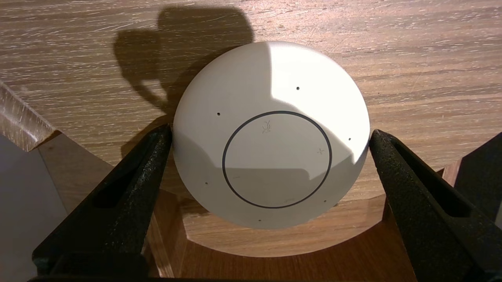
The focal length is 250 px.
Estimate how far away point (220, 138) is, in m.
0.11
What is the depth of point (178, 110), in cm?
11.8
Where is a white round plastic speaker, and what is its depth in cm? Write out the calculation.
Position in the image: (271, 125)
Edge pixels: (173, 136), (369, 133)
Apparent span = √((369 − 173)² + (136 − 133)²) = 196 px
Actual span ≈ 9.1 cm
Depth = focal length × actual span / apparent span = 250 × 9.1 / 196 = 11.6 cm
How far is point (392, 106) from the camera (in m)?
0.14
